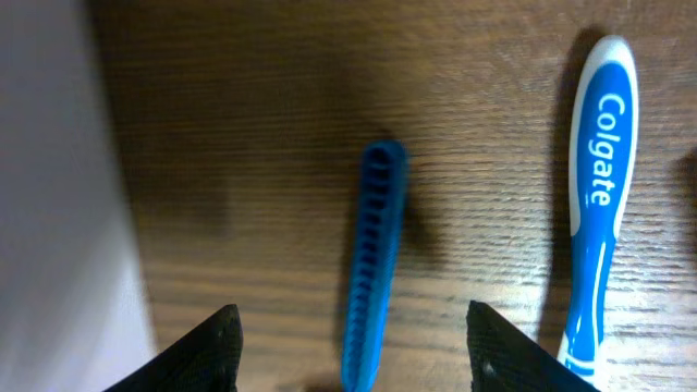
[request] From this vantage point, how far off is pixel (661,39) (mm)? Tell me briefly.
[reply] The z-distance from the camera to pixel (661,39) is 87 mm.
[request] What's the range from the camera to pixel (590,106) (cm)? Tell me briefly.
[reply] Pixel (590,106) sits 8.6 cm from the camera.
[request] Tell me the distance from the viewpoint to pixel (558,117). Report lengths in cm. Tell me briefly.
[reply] The distance from the camera to pixel (558,117) is 9.6 cm.
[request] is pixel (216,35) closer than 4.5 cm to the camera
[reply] no
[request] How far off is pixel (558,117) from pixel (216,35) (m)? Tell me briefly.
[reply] A straight line from pixel (216,35) to pixel (558,117) would be 0.099 m long.
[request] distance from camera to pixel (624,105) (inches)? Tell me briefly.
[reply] Pixel (624,105) is at a depth of 3.3 in.
